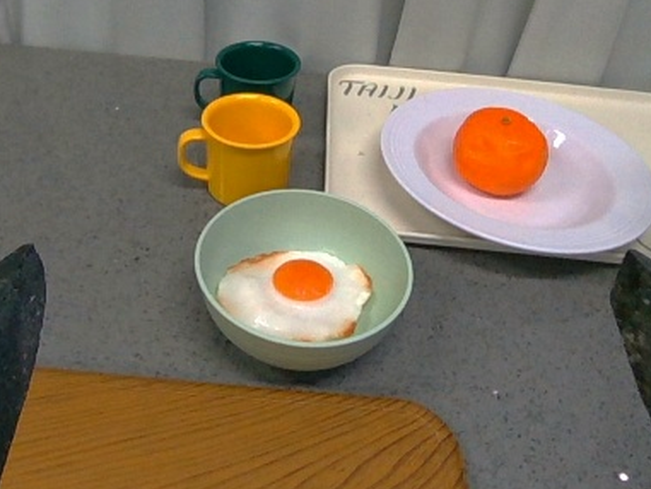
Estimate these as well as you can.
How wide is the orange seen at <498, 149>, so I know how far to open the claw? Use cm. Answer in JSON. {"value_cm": 7.3}
